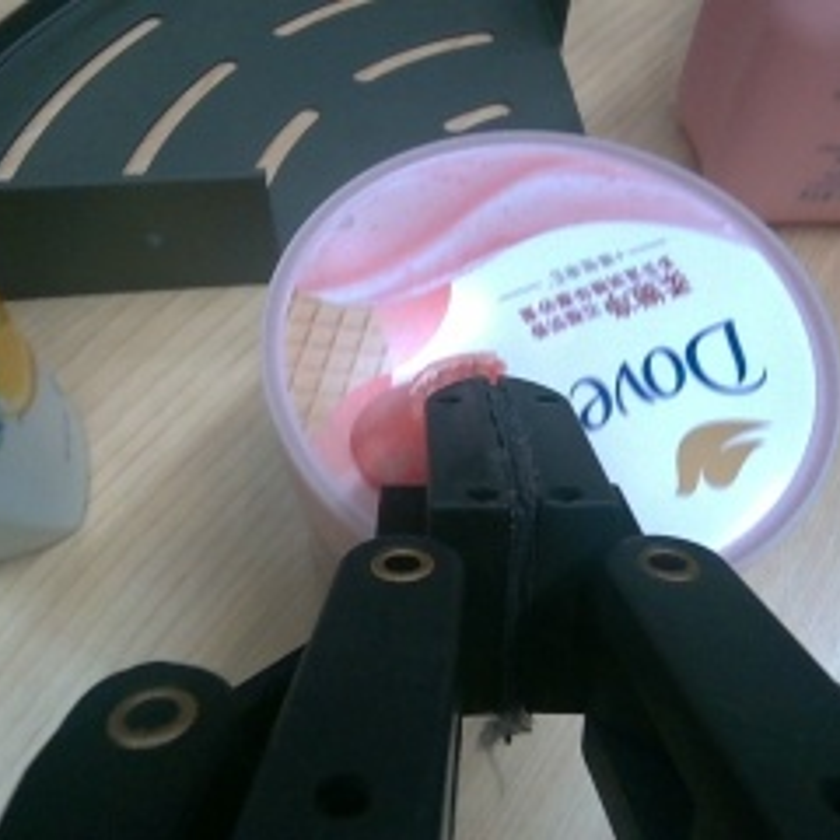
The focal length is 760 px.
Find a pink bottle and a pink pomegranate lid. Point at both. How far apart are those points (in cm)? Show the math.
Pink bottle: pixel (838, 89), depth ≈ 19.4 cm
Pink pomegranate lid: pixel (530, 253), depth ≈ 13.6 cm
Difference across the image ≈ 10.4 cm
Depth difference = 19.4 − 13.6 = 5.8 cm
Total distance = √(difference across the image² + depth difference²) = √(10.4² + 5.8²) = 11.9 cm
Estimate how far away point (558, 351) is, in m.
0.124
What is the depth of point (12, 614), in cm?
17.2
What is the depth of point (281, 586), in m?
0.177
